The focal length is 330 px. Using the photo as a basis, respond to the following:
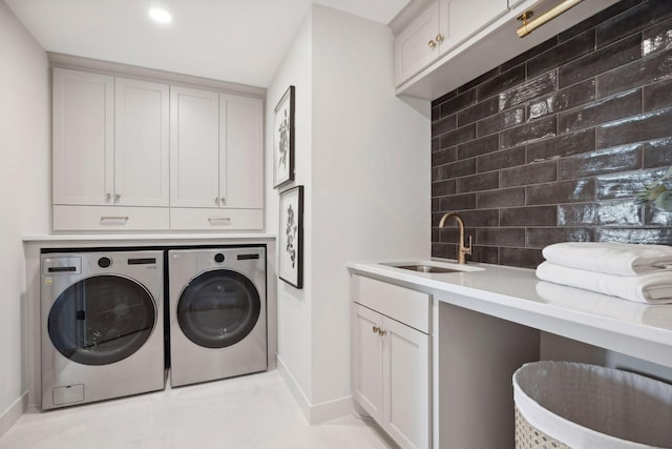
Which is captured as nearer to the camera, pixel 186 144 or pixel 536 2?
pixel 536 2

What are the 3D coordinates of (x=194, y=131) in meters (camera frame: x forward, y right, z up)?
(2.85, -1.22, 0.80)

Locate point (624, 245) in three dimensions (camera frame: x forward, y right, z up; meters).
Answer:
(1.06, 0.93, -0.07)

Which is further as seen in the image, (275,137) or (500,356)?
(275,137)

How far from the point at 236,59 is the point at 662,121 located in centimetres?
248

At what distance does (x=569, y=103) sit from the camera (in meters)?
1.46

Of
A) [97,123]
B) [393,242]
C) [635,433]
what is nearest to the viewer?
[635,433]

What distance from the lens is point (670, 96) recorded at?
1.15 metres

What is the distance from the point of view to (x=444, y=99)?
2.17 meters

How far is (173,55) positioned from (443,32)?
6.30ft

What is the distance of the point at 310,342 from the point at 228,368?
0.93m

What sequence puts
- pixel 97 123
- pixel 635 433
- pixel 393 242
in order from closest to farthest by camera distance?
pixel 635 433 < pixel 393 242 < pixel 97 123

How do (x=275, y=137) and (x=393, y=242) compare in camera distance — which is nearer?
(x=393, y=242)

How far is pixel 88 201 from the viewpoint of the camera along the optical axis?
257 centimetres

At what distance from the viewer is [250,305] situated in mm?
2529

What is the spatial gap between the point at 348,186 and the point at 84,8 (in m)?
1.86

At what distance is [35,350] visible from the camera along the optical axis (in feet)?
6.70

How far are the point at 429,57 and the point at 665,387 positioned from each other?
169 centimetres

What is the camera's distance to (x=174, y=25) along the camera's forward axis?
2.08 metres

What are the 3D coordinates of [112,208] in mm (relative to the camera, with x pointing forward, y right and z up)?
(2646, -1786, 126)

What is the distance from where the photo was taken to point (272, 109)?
2.82 m

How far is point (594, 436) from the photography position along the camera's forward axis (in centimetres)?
81

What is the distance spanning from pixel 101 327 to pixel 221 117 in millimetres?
1872
